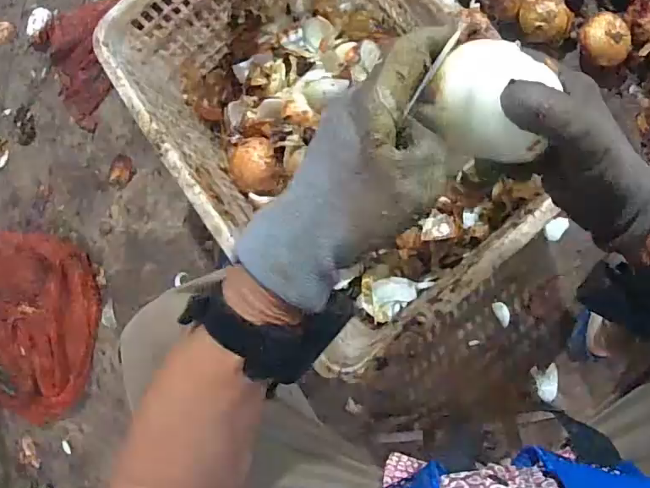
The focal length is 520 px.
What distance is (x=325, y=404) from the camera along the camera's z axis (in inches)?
30.95

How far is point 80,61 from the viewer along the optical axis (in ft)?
2.856

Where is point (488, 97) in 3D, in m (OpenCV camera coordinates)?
(0.085, -0.076, 0.253)

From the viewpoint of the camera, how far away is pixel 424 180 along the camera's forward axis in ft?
0.835

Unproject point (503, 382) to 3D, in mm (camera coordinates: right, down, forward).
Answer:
(255, 213, 720)

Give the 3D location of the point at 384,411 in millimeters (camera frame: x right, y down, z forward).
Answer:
(82, 256, 755)

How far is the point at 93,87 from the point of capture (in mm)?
870

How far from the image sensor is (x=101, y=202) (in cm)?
86.5

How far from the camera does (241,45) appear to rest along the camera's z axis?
76.9 cm

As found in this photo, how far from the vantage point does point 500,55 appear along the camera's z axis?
9.98 inches

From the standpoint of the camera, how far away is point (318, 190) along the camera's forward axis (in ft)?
0.871

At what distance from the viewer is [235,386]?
0.283 m
